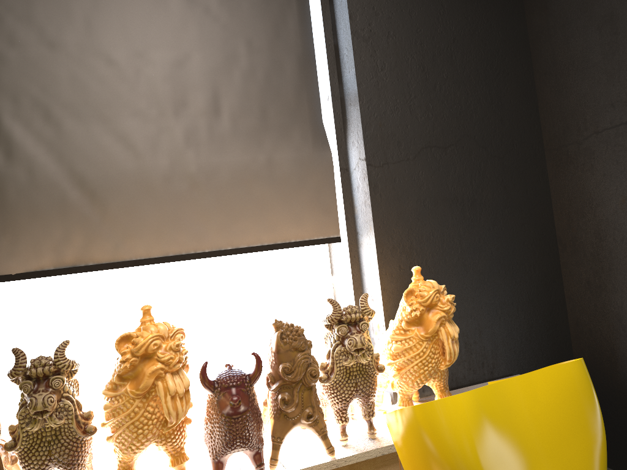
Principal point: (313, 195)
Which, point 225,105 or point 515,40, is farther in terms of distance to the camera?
point 515,40

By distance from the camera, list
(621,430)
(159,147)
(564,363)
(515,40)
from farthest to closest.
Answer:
1. (515,40)
2. (621,430)
3. (159,147)
4. (564,363)

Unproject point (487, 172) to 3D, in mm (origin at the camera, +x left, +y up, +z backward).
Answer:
(-924, 121, -2873)

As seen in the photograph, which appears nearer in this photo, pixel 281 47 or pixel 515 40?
pixel 281 47

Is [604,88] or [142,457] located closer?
[142,457]

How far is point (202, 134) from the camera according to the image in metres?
2.59

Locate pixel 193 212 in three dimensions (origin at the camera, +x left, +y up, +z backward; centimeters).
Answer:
(56, -8, -254)

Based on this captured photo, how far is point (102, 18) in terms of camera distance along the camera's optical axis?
8.18ft

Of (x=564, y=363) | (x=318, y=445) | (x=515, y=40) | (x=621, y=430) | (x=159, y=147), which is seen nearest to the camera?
(x=564, y=363)

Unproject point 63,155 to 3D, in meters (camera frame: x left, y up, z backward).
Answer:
(1.09, 0.17, -2.36)

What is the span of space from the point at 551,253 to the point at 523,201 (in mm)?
333

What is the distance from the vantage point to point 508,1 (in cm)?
304

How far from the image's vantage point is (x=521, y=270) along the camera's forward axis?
2.88 m

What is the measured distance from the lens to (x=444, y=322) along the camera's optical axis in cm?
213

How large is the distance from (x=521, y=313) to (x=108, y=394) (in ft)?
6.81

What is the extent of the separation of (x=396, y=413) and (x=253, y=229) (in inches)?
50.5

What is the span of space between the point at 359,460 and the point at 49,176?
172 centimetres

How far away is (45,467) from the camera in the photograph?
5.63 ft

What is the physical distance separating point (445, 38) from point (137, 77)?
62.3 inches

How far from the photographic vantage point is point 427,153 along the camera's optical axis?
9.04ft

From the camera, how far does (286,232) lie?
8.81 ft

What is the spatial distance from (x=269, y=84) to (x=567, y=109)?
5.13 ft

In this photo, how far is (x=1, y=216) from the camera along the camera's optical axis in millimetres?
2238
